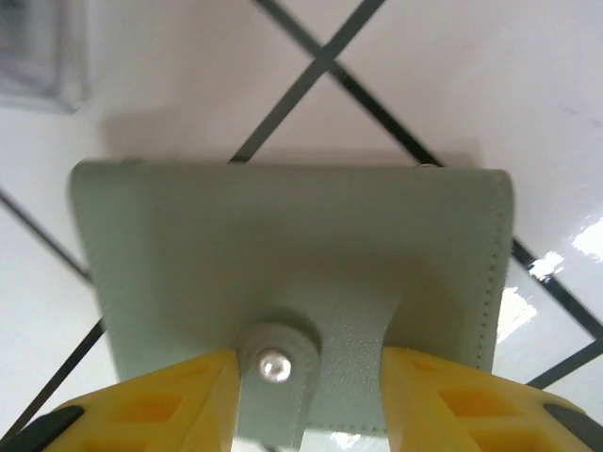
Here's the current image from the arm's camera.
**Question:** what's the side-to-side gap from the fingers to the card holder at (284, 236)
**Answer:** left by 6mm

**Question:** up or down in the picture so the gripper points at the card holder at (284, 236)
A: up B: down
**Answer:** A

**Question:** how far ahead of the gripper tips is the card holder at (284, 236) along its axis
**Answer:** 9mm

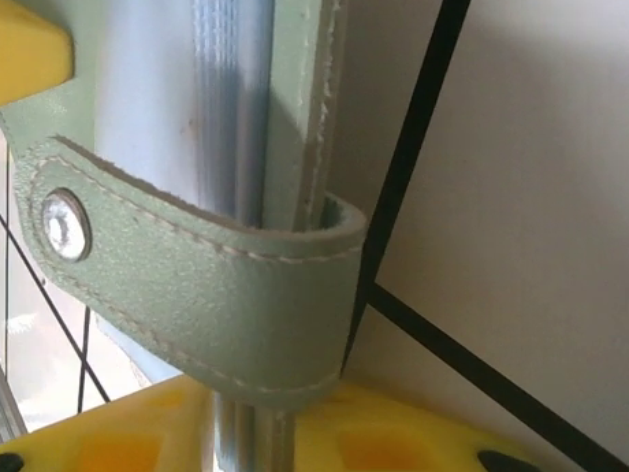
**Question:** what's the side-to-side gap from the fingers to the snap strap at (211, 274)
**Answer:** left by 5mm

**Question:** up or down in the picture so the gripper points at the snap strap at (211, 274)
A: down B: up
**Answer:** B

